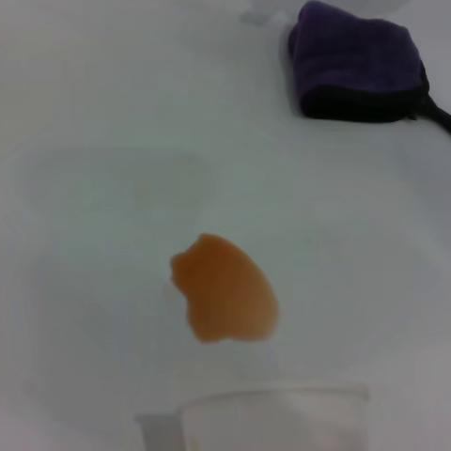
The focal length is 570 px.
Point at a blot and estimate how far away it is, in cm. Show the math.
Position in the image: (226, 288)
Endpoints: (200, 235), (244, 339)
Span in pixels = sqrt((244 - 200)^2 + (339 - 235)^2) = 113 px
True span ≈ 6.2 cm
Depth = focal length * true span / span in pixels = 570 * 6.2 / 113 = 31.3 cm
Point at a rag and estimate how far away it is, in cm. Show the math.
Position in the image: (353, 61)
Endpoints: (375, 122), (393, 23)
Span in pixels = sqrt((393 - 375)^2 + (122 - 23)^2) = 101 px
True span ≈ 6.7 cm
Depth = focal length * true span / span in pixels = 570 * 6.7 / 101 = 37.8 cm
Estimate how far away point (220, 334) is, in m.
0.281
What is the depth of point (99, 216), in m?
0.308
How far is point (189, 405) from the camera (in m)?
0.258
